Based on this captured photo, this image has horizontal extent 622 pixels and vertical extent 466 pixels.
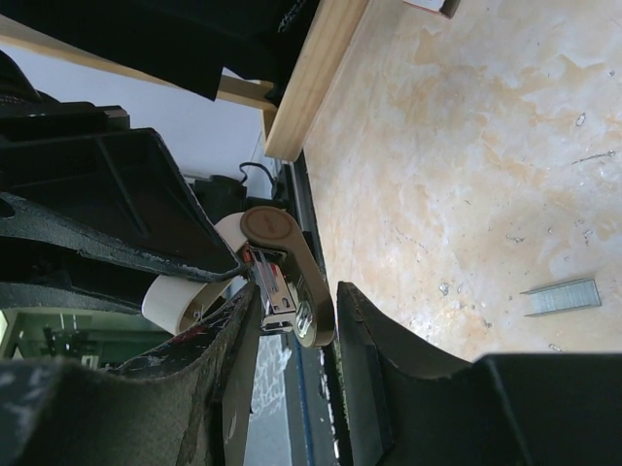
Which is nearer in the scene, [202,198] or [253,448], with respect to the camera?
[202,198]

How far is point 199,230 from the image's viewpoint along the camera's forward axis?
0.480 ft

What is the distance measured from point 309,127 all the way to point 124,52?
253 millimetres

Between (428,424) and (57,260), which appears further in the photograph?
(57,260)

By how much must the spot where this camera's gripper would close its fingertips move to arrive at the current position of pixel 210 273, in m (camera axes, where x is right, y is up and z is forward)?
(-0.031, 0.007, -0.016)

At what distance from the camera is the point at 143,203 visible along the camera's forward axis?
148 millimetres

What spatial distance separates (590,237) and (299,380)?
1.204 feet

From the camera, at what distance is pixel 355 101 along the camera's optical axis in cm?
43.1

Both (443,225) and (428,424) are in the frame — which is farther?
(443,225)

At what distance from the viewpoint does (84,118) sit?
0.16m

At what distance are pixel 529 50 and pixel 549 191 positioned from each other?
0.09 meters

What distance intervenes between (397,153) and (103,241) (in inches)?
10.58

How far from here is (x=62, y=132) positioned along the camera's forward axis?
0.517ft

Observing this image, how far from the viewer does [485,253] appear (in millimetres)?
236

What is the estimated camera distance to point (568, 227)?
0.19m

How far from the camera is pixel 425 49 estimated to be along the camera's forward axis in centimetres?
31.9

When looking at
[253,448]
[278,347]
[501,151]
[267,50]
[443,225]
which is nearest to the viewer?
[501,151]

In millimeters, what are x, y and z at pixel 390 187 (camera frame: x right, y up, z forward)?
(72, 44, 345)

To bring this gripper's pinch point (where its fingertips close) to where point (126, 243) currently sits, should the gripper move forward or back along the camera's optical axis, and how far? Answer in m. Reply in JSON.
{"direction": "back", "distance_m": 0.018}

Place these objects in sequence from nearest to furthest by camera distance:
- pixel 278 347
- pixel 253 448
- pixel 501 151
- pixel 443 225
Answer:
pixel 501 151 → pixel 443 225 → pixel 278 347 → pixel 253 448

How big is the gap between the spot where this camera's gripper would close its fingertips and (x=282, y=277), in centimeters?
1.1

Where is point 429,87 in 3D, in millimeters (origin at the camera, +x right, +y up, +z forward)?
(96, 121, 309)

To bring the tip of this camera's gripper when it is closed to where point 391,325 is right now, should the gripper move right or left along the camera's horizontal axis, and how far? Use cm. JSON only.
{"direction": "right", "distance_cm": 2.4}

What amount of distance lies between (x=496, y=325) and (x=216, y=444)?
0.20m

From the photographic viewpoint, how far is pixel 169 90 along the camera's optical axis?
720mm

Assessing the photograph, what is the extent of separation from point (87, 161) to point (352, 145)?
12.43 inches

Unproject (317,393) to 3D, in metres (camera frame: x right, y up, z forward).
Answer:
(0.007, -0.178, 0.429)
